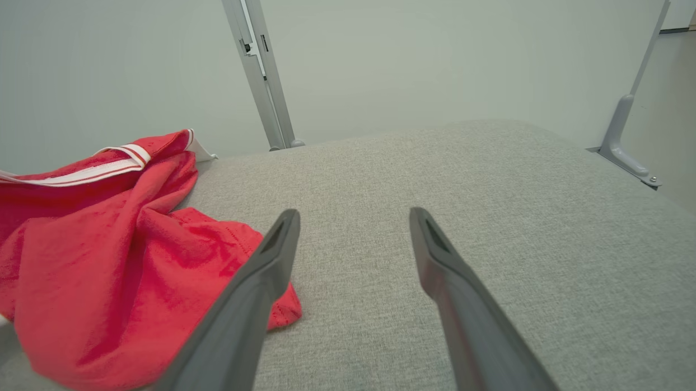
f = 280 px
lens-to-garment seen at [98, 263] distance:
8 in
range to the spot at pixel [224, 173]:
15 in
d_depth(the spot at pixel [156, 57], the spot at pixel [350, 341]):
17 in
